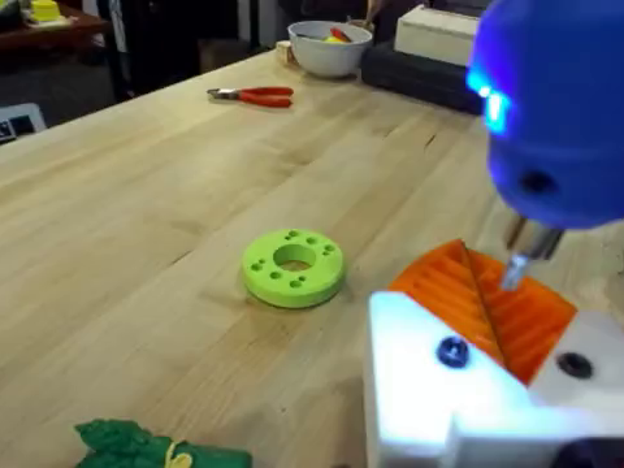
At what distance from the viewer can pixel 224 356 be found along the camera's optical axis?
35.1 cm

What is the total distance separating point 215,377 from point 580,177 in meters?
0.304

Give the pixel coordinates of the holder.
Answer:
(455, 390)

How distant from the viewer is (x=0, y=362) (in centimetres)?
34.1

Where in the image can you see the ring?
(293, 267)

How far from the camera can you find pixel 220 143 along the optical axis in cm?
63.1

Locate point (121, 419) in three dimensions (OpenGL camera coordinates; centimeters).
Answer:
(-12.0, -11.8, -30.9)

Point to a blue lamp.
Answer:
(488,103)

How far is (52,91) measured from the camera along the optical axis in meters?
3.147

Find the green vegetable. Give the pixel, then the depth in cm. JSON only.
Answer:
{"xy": [150, 446], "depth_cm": 27.5}

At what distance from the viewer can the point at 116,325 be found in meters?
0.372

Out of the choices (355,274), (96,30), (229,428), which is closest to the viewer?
(229,428)

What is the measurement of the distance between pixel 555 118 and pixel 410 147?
0.601 metres

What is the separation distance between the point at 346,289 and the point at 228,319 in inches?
4.10

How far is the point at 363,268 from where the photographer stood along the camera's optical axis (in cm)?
43.9

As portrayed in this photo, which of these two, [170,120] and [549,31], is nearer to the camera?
[549,31]

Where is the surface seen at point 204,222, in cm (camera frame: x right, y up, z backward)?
(-10.7, 1.1, -48.5)

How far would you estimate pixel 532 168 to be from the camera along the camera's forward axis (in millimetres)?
81

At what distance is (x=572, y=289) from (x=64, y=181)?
53.6cm

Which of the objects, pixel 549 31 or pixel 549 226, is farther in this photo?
pixel 549 226

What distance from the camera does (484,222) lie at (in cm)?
51.0
